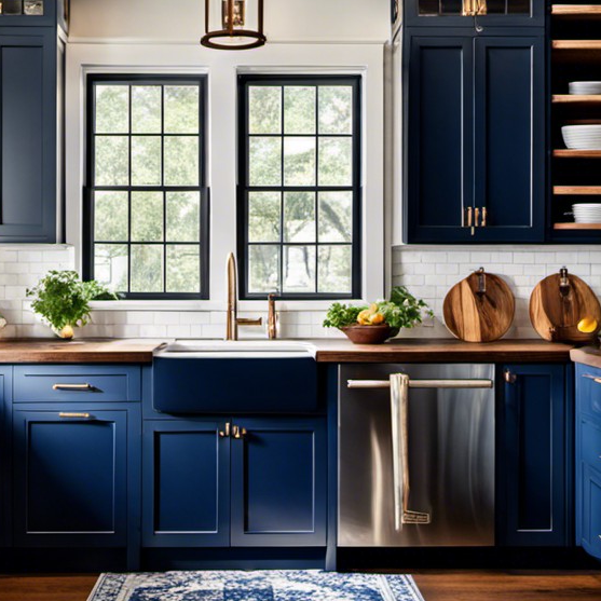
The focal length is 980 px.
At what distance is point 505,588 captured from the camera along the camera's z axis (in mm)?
4072

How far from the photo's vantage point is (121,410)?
422 centimetres

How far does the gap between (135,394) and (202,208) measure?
3.97ft

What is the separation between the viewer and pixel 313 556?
14.2 ft

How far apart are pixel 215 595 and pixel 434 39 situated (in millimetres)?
2704

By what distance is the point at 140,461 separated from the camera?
166 inches

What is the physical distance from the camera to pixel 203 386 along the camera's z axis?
420 cm

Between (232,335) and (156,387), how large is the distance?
71cm

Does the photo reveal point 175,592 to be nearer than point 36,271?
Yes

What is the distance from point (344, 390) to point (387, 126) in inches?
58.0

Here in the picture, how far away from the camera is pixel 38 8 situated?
4.58m

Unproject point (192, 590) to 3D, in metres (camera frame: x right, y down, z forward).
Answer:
(-0.44, 1.20, 3.98)

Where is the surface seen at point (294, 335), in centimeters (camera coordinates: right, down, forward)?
(-3, 18, 493)

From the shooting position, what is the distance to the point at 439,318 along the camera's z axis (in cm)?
495

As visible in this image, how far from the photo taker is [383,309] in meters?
4.59

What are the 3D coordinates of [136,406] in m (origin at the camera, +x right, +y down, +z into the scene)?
(-0.72, 0.46, 4.23)

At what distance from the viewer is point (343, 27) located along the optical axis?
16.3 feet

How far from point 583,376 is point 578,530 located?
68 centimetres

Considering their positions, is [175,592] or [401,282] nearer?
[175,592]

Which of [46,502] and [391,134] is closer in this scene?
[46,502]

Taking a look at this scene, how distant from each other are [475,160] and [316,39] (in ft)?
3.42
